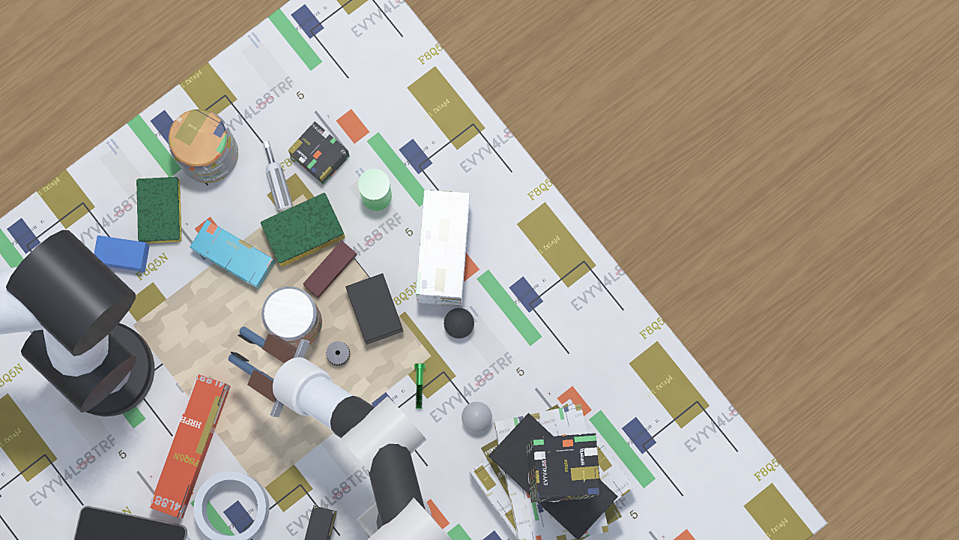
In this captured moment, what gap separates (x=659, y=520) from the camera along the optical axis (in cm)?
250.1

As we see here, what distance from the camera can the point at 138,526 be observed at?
2.483 m

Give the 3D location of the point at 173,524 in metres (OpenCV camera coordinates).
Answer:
(-0.421, 0.350, 2.484)

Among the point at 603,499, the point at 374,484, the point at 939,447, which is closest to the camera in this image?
the point at 374,484

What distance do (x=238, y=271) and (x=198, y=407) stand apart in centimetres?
19.6

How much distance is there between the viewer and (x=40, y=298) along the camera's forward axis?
2.037 m

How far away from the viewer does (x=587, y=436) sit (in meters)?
2.070

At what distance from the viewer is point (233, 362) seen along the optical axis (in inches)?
93.38

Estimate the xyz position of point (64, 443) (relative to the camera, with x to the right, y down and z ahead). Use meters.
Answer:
(-0.577, 0.241, 2.507)

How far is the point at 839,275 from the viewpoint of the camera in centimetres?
347.8

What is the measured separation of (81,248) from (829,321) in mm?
1801

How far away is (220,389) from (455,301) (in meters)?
0.344

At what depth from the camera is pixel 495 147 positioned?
2576 millimetres

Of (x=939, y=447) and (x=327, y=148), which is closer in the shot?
(x=327, y=148)

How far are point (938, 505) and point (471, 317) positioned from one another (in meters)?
1.319

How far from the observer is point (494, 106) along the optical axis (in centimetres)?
351.9

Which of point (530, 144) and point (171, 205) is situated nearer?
point (171, 205)
